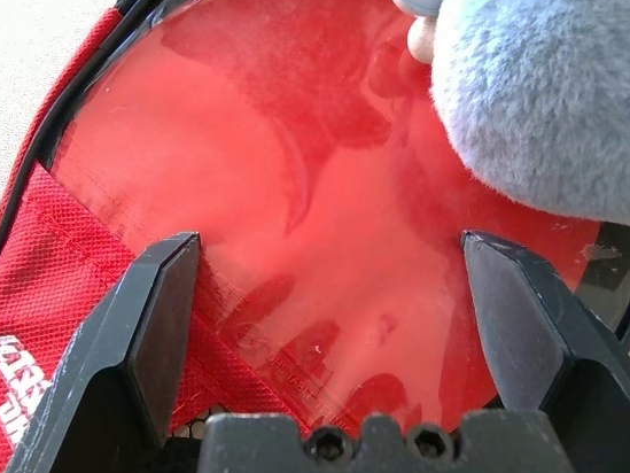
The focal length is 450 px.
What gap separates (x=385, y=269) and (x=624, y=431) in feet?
0.21

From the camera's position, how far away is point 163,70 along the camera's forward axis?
0.14m

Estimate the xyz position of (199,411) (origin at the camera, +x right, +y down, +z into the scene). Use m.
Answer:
(-0.029, 0.043, 0.111)

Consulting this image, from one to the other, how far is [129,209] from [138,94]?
3.8 centimetres

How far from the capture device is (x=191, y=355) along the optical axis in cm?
11.3

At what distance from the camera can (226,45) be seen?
14.2cm

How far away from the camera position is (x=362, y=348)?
116mm

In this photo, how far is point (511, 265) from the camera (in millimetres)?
97

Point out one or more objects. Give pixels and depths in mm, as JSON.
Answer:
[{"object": "red fabric", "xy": [2, 327], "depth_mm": 114}]

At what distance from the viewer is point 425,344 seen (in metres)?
0.12

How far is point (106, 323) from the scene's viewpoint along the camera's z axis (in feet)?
0.27

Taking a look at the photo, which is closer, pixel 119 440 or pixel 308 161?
pixel 119 440

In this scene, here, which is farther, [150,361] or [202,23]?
[202,23]

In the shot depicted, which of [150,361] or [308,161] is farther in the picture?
[308,161]

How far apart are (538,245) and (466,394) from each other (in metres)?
0.04

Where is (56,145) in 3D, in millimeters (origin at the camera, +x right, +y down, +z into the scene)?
(-78, -27, 131)

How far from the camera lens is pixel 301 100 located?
5.36 inches
